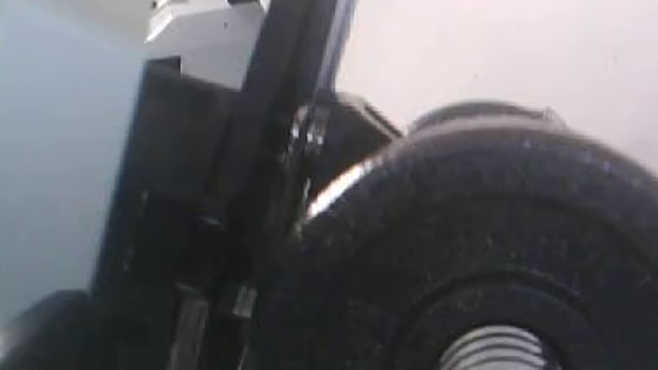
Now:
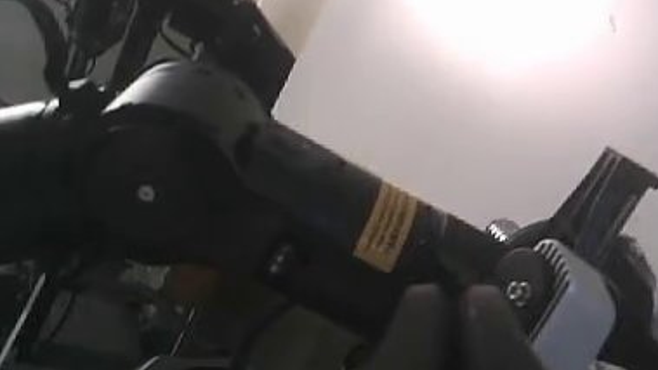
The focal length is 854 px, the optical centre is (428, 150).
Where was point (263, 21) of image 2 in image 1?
out of view
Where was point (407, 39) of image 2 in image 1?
out of view
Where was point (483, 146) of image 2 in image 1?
out of view
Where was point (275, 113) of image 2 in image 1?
out of view
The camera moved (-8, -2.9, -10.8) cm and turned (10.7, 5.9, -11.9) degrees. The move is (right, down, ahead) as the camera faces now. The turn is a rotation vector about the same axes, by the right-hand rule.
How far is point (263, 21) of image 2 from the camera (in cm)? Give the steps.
In image 1: out of view, so can't triangulate
Estimated depth: about 132.4 cm
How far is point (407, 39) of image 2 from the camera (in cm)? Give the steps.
In image 1: out of view, so can't triangulate
Estimated depth: about 82.8 cm
